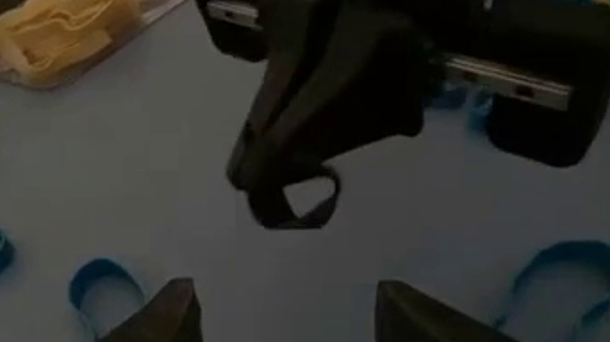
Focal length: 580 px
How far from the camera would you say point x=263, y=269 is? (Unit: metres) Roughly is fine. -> 0.34 m
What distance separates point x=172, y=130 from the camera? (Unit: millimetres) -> 458 mm
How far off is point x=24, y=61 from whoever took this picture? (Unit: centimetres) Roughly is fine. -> 52 cm
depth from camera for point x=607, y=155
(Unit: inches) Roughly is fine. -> 15 in
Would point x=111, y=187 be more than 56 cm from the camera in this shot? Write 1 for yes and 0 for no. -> 0
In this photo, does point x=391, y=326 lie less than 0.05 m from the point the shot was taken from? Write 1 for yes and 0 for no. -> 0
